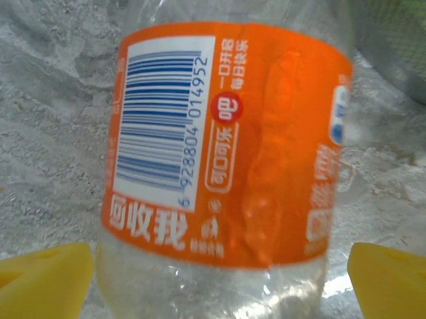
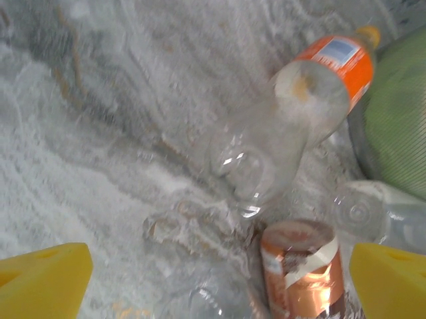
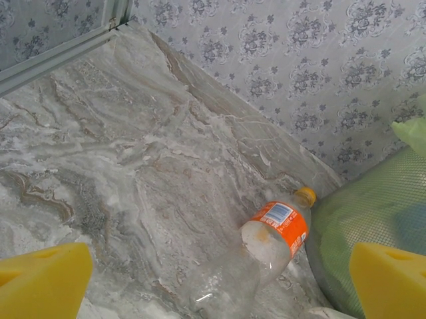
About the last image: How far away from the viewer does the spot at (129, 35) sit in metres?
0.466 metres
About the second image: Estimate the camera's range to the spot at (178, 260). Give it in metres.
0.196 metres
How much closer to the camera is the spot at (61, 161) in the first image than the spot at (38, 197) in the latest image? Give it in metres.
0.160 metres
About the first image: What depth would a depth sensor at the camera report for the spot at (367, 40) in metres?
0.120 metres
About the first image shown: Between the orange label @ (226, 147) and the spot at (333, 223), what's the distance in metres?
0.105 metres
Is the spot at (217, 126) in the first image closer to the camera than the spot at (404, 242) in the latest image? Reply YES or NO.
YES
